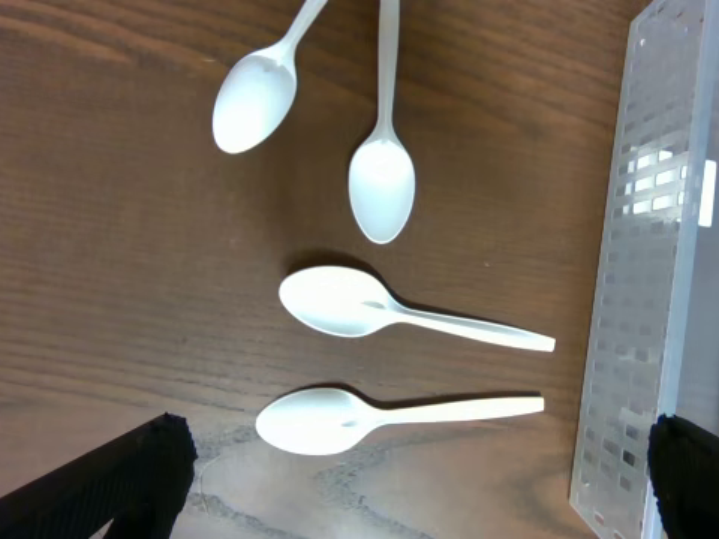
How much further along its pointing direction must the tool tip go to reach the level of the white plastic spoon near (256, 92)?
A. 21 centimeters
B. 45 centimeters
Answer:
A
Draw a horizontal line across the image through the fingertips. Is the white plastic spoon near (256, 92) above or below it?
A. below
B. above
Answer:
B
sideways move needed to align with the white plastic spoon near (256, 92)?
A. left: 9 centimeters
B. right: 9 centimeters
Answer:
A
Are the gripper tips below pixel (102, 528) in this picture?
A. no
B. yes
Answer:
A
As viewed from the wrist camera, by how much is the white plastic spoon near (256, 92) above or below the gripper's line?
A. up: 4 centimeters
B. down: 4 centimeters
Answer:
A
